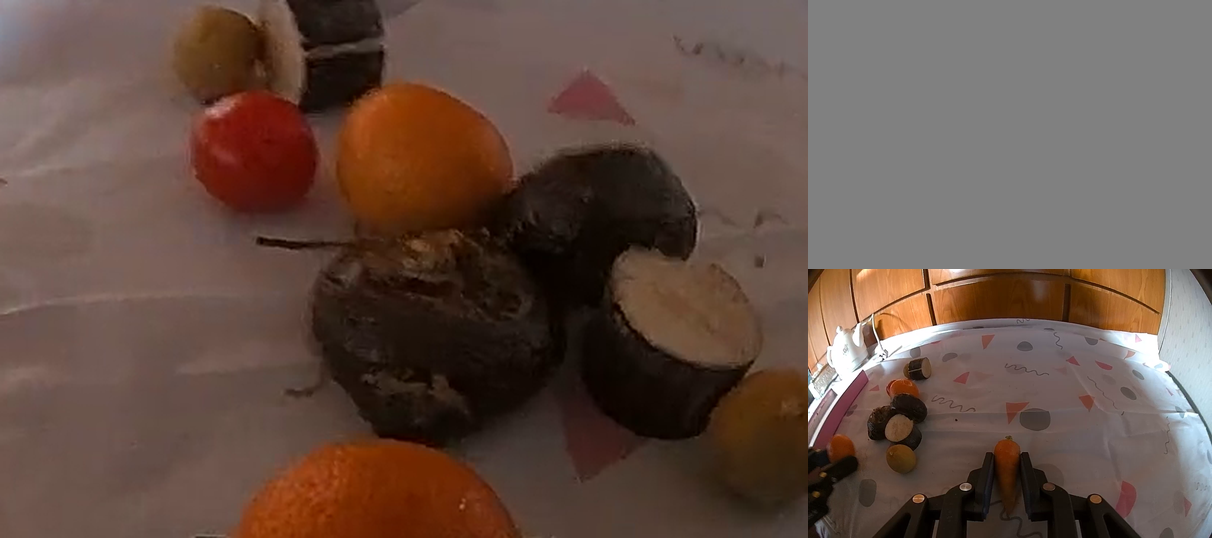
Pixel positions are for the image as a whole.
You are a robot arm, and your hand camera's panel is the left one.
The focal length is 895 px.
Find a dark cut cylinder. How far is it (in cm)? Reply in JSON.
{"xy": [330, 21], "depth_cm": 22.9}
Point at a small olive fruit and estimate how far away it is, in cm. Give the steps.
Location: (215, 46)
Edge pixels: (173, 63), (264, 39)
Span in pixels = √((264 - 173)² + (63 - 39)²) = 94 px
True span ≈ 2.7 cm
Distance from the camera = focal length · true span / span in pixels = 895 · 2.7 / 94 = 25.7 cm
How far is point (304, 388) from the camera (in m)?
0.171
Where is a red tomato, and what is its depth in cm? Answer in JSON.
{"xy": [252, 149], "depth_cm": 20.3}
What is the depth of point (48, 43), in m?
0.261
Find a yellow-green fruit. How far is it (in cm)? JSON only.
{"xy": [778, 438], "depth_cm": 14.7}
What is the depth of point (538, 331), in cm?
16.3
